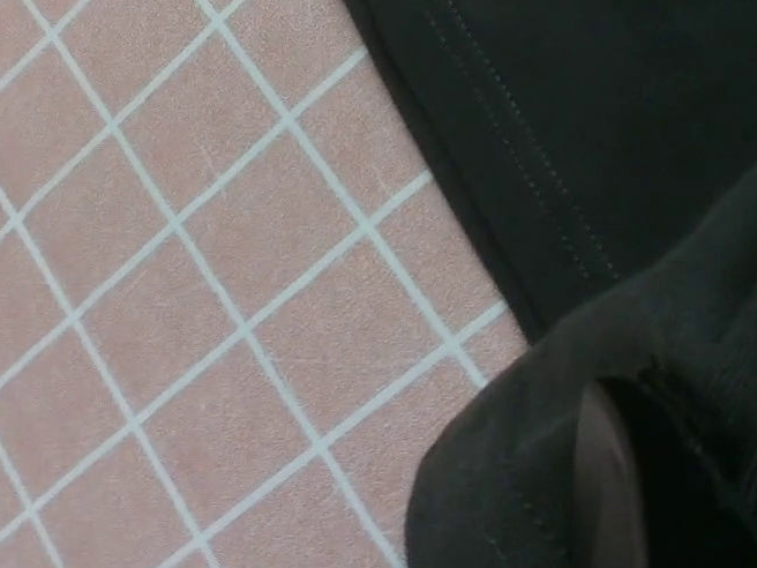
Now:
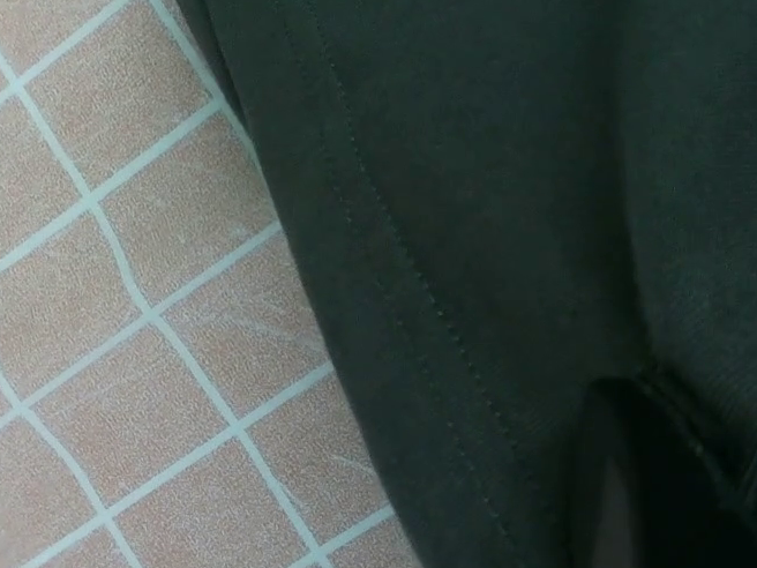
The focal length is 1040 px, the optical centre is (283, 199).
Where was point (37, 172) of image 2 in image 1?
[345, 539]
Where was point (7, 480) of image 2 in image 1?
out of view
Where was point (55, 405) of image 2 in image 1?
out of view
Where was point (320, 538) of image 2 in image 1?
out of view
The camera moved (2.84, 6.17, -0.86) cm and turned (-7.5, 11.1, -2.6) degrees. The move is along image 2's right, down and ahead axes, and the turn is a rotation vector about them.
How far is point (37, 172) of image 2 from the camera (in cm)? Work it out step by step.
Match in image 1: (345, 539)
Lens distortion: small
With the camera's turn undone = (345, 539) rotated by (7.5, -11.1, 2.6) degrees = (132, 393)
Shift in y = 393 − 172 = 221 px
Pixels from centre = 393 − 199 = 194 px
Depth = (focal length × move down − pixels from centre × move ahead) / shift = (1040 × 6.17 − 194 × (-0.86)) / 221 = (6416.8 − (-166.84)) / 221 = 6583.64 / 221 = 29.8 cm
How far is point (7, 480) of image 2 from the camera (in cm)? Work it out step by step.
Match in image 1: out of view, so can't triangulate
Depth ≈ 30.6 cm
